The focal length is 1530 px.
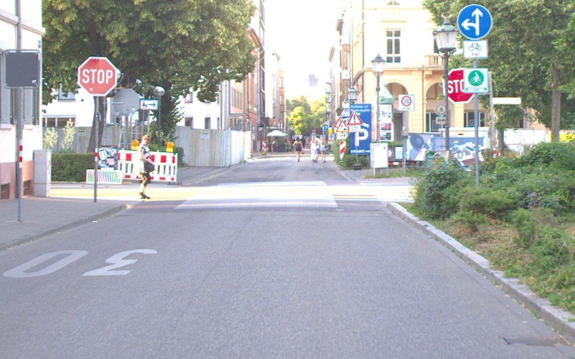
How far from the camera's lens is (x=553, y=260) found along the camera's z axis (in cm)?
1504

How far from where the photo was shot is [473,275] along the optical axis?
58.0 feet

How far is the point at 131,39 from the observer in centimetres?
5551

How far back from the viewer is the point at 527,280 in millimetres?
16079

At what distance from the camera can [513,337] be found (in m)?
12.3

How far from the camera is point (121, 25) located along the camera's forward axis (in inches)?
2413

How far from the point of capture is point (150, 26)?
53651 millimetres

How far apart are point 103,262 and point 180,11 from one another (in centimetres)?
3430

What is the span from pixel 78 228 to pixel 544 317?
14831 millimetres

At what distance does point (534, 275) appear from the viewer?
53.0 feet

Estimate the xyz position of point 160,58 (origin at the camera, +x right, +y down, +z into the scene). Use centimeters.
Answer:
(-452, -428, 5484)

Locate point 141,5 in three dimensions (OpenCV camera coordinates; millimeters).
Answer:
(-5149, -6122, 54250)

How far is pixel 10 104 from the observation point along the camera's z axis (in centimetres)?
3327

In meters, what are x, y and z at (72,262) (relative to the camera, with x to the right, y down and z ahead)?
(-2.74, 1.05, 19.71)

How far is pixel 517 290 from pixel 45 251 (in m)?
8.24
